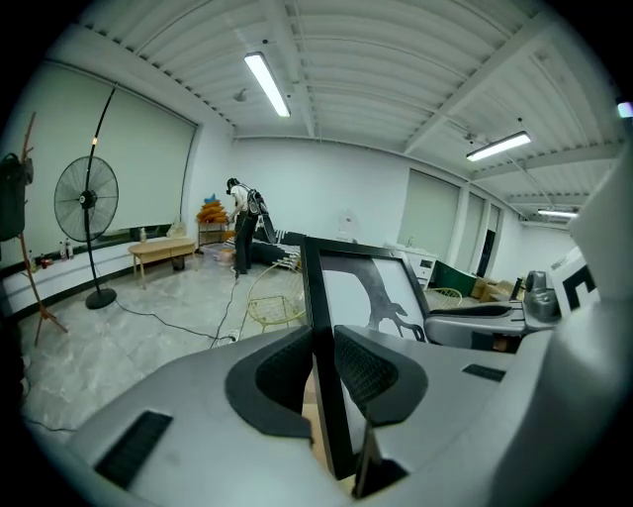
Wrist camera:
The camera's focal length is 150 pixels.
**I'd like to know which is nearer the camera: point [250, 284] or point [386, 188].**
point [250, 284]

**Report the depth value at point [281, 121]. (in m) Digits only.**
2.31

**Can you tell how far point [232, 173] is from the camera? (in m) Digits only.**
2.88

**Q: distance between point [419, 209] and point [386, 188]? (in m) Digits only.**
0.91

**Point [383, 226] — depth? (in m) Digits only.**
2.90

